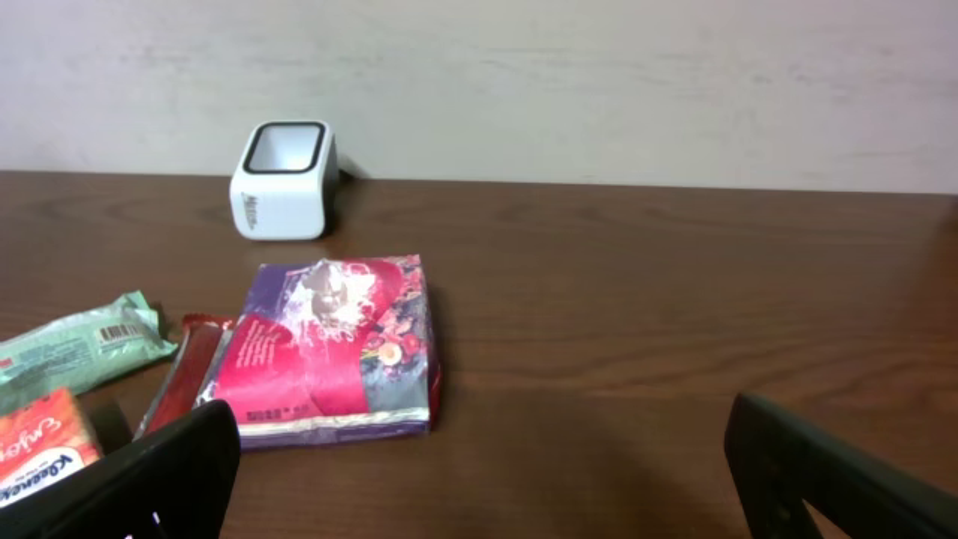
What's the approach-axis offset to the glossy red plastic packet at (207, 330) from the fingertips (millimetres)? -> 211
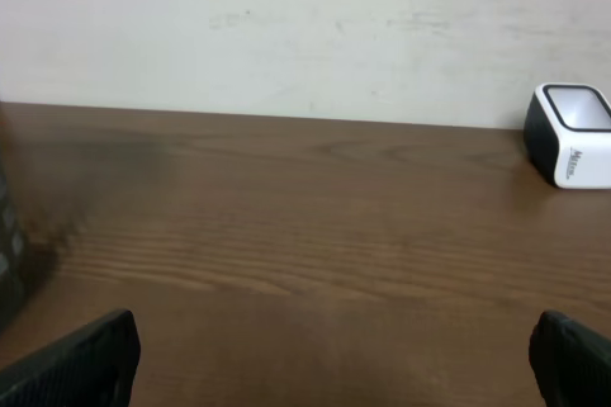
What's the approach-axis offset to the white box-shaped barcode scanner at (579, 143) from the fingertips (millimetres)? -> 345
